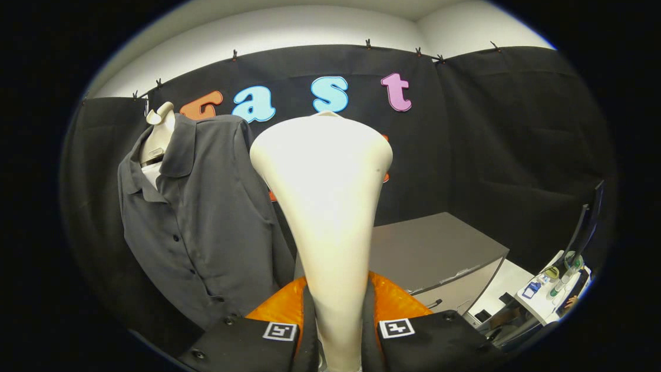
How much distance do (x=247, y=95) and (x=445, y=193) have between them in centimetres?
154.0

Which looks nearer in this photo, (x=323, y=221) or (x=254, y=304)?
(x=323, y=221)

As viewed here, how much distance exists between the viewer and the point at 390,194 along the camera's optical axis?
3.913 ft

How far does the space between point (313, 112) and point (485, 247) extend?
1.03 m

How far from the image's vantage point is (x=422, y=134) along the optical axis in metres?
1.14

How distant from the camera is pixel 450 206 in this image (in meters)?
1.26

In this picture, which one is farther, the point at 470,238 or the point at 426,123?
the point at 426,123

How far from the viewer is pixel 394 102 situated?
3.455 feet

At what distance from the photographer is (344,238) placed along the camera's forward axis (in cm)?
10.3

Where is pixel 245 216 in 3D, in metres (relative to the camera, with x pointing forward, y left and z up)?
(0.336, 0.164, -0.065)

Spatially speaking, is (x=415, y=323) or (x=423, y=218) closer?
(x=415, y=323)

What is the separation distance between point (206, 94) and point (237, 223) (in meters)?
0.95

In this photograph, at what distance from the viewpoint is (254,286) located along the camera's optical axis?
1.104ft

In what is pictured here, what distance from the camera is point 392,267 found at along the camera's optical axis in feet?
1.30

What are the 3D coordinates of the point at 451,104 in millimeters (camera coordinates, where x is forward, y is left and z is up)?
(1031, -862, 689)

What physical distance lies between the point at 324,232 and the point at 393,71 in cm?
134.3

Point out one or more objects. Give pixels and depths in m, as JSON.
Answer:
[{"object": "shirt", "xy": [204, 210], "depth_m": 0.315}]

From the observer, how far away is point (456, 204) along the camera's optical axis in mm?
1199
